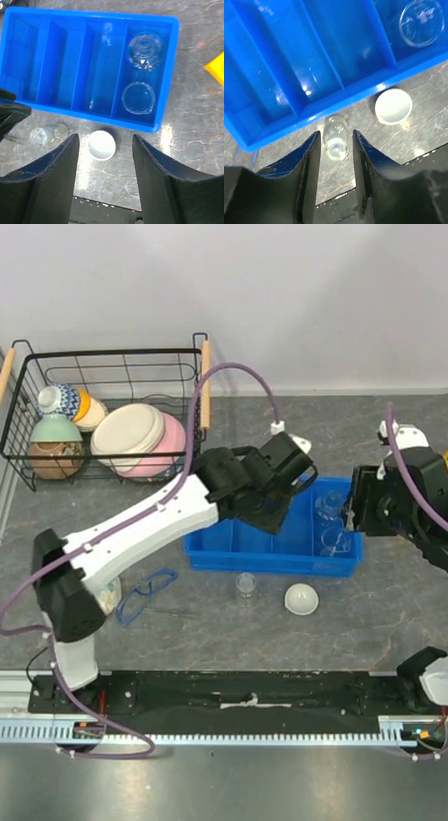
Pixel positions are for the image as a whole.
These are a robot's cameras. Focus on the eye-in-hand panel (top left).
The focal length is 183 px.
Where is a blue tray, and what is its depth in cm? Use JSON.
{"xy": [76, 113], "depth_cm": 33.7}
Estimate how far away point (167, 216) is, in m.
0.067
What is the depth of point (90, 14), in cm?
32.9
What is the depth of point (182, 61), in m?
0.377
